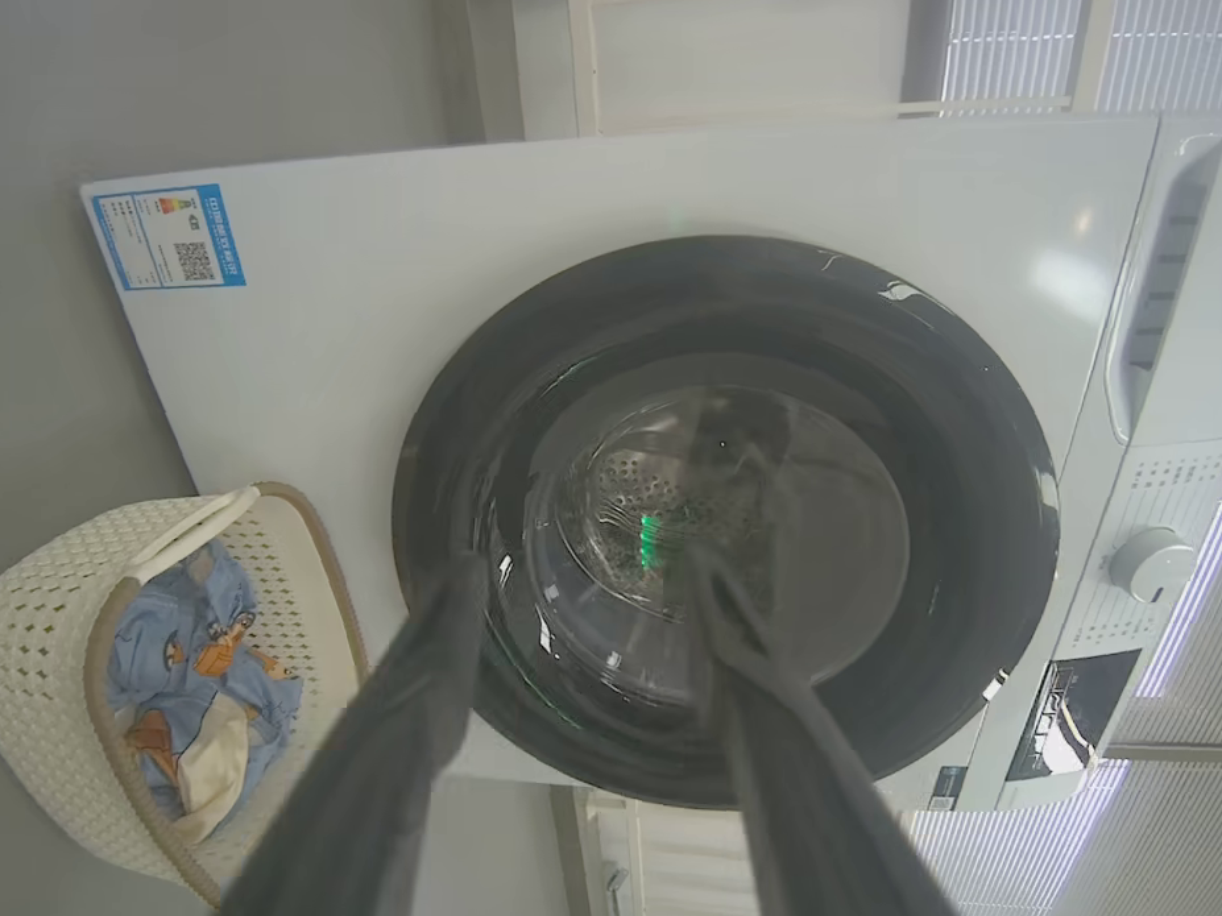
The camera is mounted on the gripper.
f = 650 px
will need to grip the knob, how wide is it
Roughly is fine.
about 0.05m

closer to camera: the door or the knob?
the door

